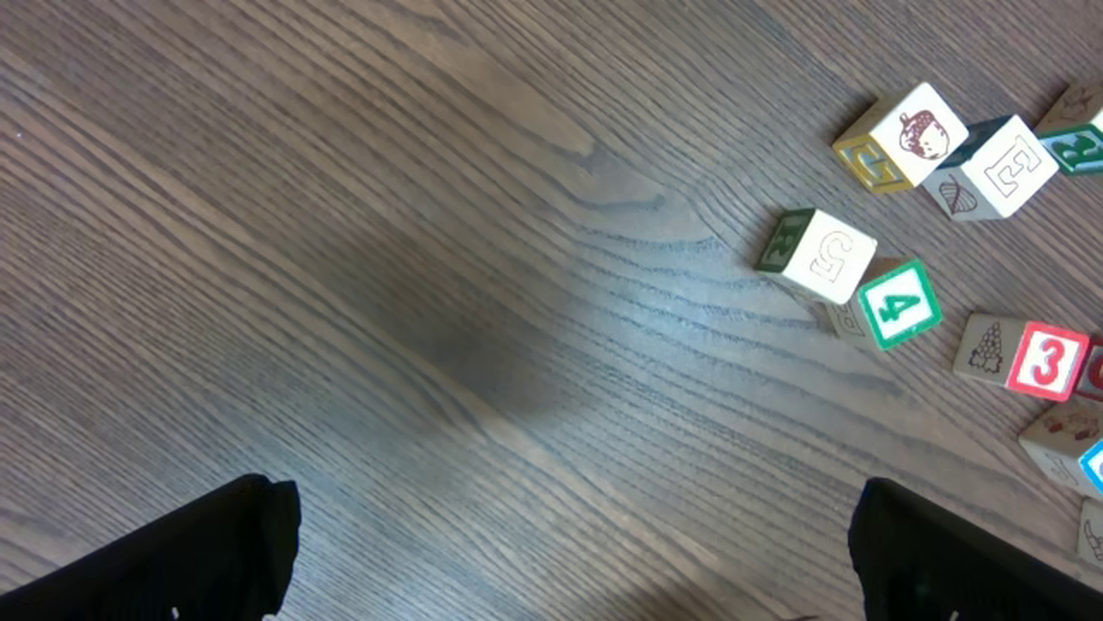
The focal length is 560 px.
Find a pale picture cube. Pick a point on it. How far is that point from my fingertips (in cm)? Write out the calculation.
Where the fingertips would meet: pixel (547, 510), depth ≈ 9.5 cm
Pale picture cube: pixel (817, 256), depth ≈ 22.5 cm
Forward = object depth - fingertip depth = 22.5 - 9.5 = 13.0 cm
Right of the fingertips ≈ 10.8 cm
Down from the fingertips ≈ -5.6 cm
Straight-line distance = sqrt(forward^2 + right^2 + down^2) = sqrt(13.0^2 + 10.8^2 + (-5.6)^2) = 17.8 cm
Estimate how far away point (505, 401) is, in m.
0.26
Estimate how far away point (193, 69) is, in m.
0.23
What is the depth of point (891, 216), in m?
0.26
